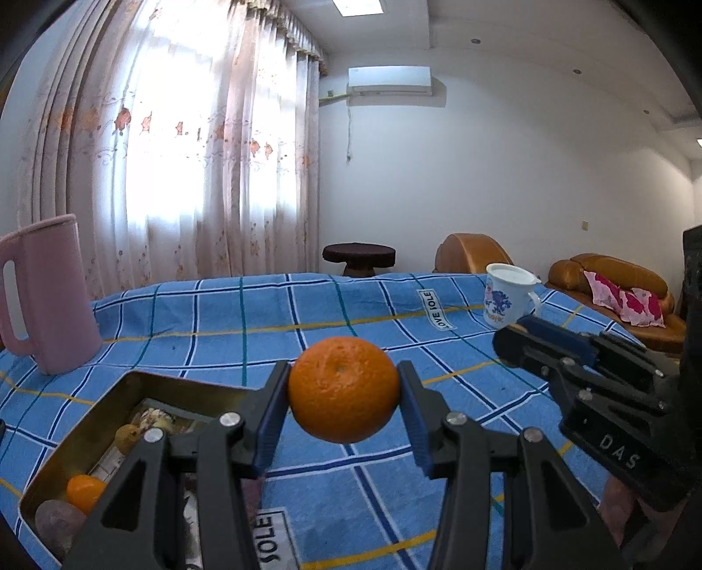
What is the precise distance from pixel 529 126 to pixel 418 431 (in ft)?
9.863

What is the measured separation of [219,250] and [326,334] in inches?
45.90

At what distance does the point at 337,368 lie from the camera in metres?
0.099

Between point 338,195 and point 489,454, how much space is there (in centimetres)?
265.0

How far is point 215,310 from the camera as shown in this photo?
0.379 metres

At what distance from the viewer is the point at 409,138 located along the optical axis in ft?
7.030

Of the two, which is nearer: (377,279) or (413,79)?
(377,279)

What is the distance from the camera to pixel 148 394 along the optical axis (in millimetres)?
203

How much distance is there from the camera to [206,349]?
0.323 metres

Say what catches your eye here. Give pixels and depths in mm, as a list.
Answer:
- blue checked cloth [220,316]: 376 mm
- tin box [132,386]: 189 mm
- orange [345,395]: 91 mm

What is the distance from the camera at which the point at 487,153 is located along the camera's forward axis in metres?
1.975

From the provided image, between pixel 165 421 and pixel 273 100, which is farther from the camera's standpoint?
pixel 273 100

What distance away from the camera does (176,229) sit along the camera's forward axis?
1045mm

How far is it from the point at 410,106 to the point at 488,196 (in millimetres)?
1137

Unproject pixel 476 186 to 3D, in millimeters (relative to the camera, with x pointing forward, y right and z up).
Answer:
(2114, 1235, 1059)

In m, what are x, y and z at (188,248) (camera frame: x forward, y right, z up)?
(1.138, -0.759, 0.252)

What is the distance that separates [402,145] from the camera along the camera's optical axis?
218.1 cm

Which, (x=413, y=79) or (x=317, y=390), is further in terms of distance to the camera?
(x=413, y=79)
